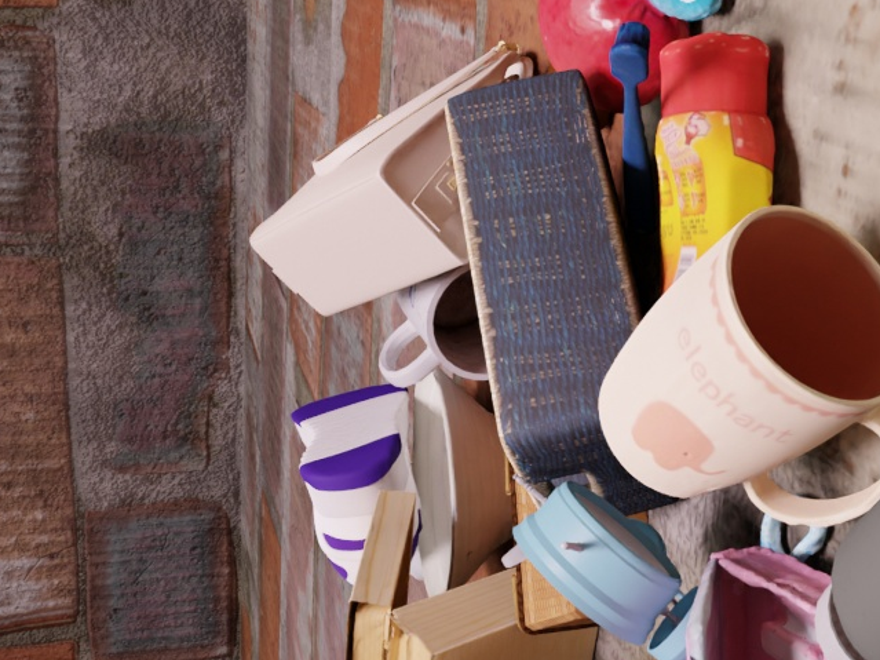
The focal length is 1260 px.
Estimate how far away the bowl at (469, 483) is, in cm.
90.7
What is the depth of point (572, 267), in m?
0.59
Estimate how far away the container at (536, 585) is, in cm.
70.1
